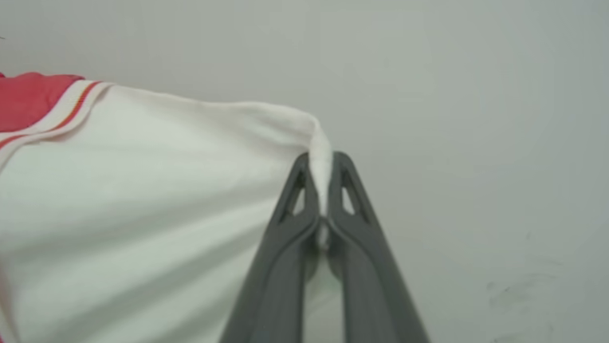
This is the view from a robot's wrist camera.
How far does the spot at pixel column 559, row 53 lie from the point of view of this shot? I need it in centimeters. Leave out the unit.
32.0

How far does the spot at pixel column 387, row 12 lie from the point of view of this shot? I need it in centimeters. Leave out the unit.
32.3

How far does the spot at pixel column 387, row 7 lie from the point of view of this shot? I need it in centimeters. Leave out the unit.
32.1

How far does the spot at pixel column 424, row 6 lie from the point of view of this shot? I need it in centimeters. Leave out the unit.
31.8

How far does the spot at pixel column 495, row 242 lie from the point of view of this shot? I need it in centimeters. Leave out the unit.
41.2

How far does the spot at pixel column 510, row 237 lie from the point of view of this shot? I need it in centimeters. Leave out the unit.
40.8

